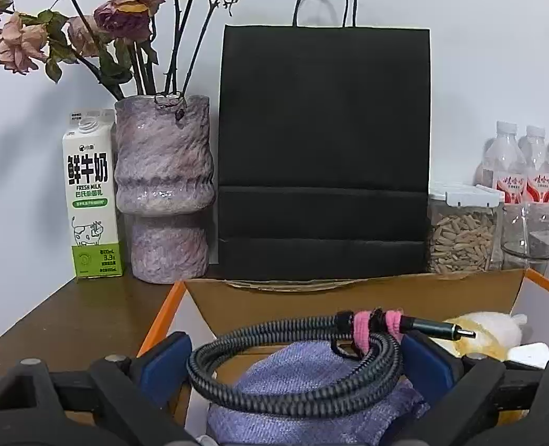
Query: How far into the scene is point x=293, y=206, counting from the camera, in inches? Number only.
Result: 18.6
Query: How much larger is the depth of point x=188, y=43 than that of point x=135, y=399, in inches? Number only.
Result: 18.0
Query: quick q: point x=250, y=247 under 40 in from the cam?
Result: Yes.
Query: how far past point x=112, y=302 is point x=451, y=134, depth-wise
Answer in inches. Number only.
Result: 4.0
